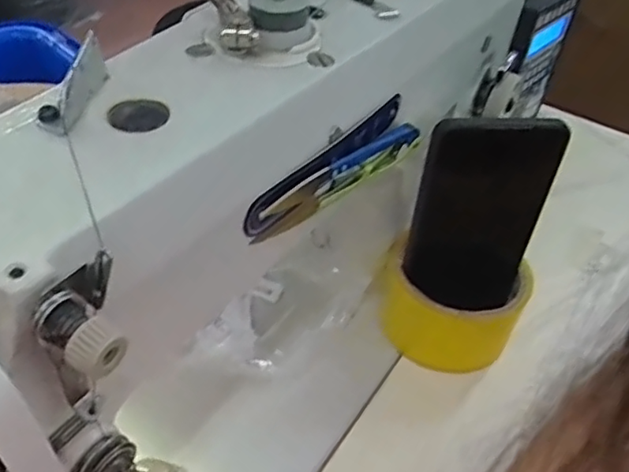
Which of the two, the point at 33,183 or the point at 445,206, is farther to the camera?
the point at 445,206

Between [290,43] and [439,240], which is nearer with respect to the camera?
[290,43]

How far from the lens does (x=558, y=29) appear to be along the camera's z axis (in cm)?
45.5

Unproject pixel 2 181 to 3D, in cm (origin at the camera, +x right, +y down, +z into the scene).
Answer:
(-9.4, -1.6, 18.0)

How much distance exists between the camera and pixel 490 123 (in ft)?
1.09

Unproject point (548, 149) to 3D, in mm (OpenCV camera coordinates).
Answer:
(131, -48, 350)

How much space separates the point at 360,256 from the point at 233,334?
0.10 metres

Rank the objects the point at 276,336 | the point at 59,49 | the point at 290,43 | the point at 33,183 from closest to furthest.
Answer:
the point at 33,183 → the point at 290,43 → the point at 276,336 → the point at 59,49

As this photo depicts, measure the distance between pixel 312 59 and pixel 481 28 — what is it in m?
0.16

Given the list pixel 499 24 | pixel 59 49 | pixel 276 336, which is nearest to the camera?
pixel 499 24

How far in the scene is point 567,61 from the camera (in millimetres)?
606

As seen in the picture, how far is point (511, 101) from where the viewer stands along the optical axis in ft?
1.38

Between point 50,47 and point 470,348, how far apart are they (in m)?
0.88

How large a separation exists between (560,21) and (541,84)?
0.173 ft

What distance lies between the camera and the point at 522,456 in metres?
0.34

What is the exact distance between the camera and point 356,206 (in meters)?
0.40

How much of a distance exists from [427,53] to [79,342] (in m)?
0.30

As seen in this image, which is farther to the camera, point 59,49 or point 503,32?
point 59,49

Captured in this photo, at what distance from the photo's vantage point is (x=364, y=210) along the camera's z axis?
0.41 meters

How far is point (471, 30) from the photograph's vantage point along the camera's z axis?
0.37m

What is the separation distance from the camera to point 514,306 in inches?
15.09

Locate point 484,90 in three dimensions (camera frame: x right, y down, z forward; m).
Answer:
(0.113, -0.097, 0.412)

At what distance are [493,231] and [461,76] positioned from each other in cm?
10.5
